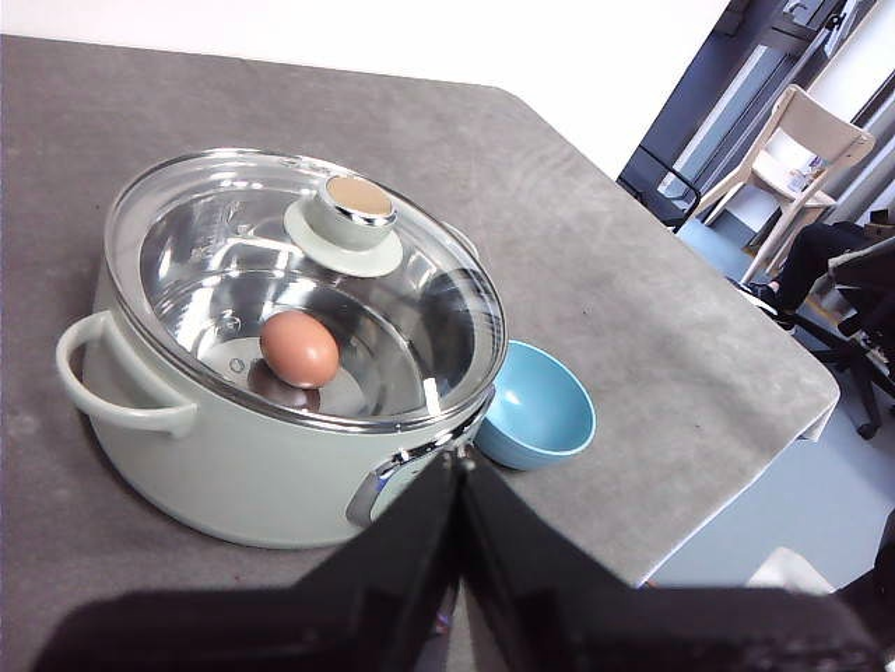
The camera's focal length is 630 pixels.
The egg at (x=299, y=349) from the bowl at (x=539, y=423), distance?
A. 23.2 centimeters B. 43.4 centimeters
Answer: A
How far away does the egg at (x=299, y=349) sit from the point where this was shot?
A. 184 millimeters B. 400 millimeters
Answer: B
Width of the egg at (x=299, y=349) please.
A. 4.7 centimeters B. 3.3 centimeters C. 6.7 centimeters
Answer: A
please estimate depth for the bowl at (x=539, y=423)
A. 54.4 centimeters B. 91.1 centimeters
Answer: A
